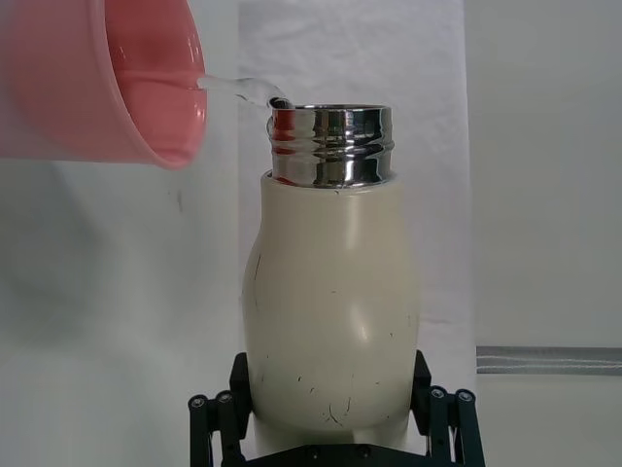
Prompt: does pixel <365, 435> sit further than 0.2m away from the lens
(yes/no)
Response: no

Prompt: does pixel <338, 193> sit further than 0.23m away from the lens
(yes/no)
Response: no

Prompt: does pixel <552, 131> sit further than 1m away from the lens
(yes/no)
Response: no

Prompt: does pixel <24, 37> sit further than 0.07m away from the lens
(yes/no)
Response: yes

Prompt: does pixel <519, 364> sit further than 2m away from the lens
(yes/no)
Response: no

